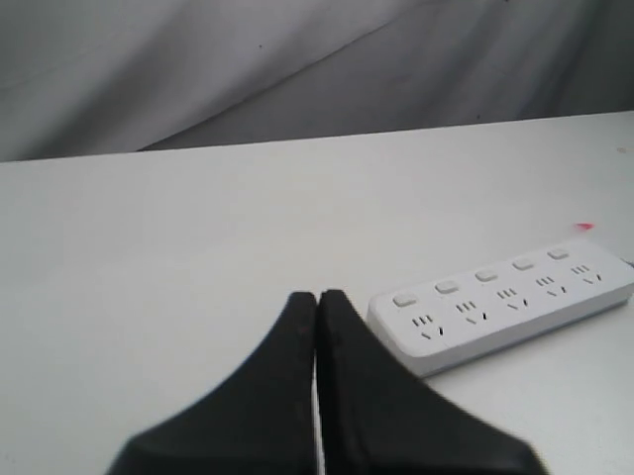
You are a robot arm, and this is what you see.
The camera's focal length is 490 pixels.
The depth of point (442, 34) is 39.2 inches.
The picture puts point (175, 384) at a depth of 14.4 inches.
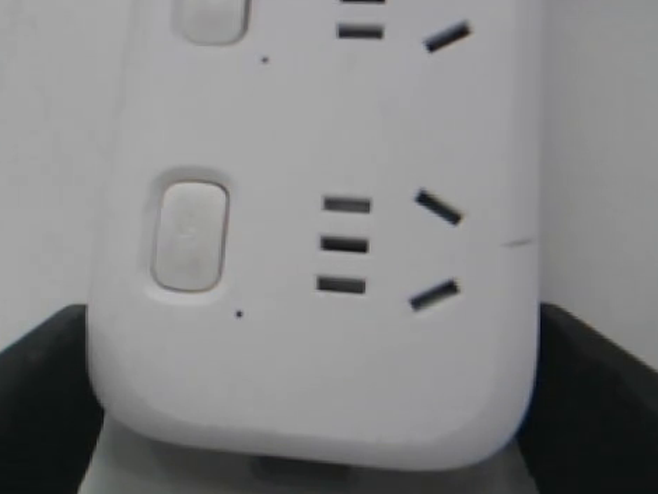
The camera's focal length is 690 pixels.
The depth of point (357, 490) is 5.2 inches.
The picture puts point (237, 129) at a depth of 4.4 inches.
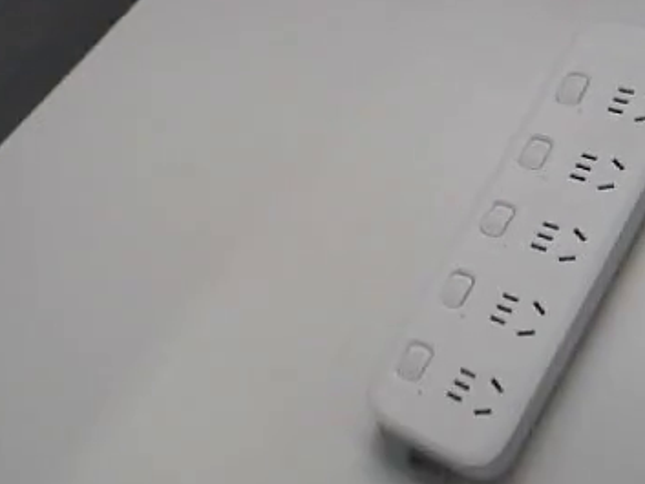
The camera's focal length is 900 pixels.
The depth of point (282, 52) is 23.8 inches.
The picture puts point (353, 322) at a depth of 19.0 inches.
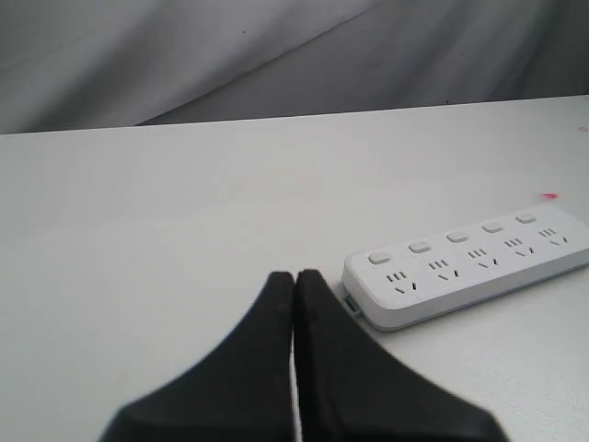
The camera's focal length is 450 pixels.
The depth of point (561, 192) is 21.8 inches.
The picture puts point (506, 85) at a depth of 44.9 inches.
